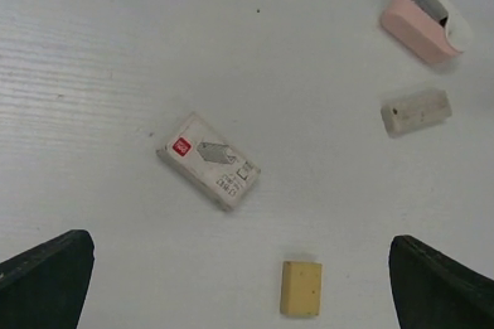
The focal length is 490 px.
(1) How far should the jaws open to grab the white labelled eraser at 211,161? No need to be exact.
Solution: 3 centimeters.
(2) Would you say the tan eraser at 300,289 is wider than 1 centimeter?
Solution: Yes.
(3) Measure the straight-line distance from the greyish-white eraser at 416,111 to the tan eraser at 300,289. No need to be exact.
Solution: 15 centimeters.
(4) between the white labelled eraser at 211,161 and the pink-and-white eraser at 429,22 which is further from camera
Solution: The pink-and-white eraser.
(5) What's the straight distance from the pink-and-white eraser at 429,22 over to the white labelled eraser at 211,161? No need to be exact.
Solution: 19 centimeters.
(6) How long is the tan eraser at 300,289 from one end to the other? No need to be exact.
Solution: 3 centimeters.
